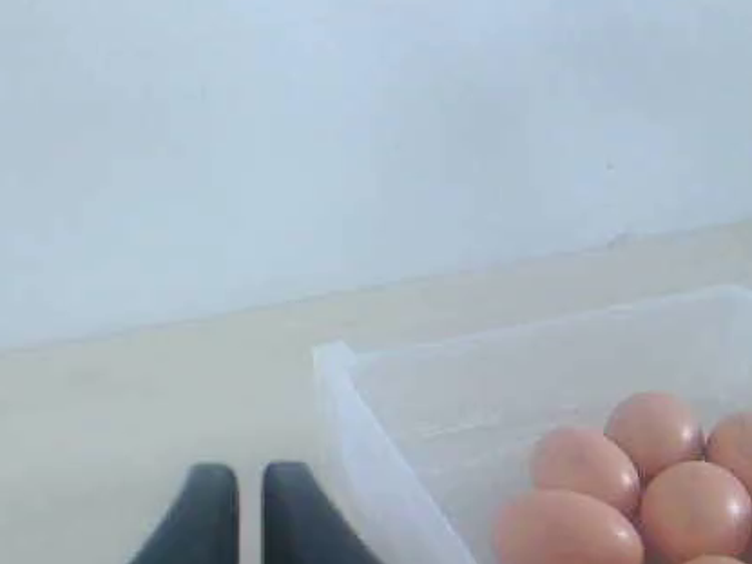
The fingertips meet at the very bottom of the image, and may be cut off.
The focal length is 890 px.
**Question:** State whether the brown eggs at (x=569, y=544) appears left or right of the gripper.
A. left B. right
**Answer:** B.

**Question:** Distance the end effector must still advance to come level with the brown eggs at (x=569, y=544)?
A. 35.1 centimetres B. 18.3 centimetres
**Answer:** B.

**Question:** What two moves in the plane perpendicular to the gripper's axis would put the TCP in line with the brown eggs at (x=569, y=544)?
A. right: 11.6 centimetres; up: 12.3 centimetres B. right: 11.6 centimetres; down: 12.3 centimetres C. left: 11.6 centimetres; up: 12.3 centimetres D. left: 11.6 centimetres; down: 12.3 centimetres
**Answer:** B.

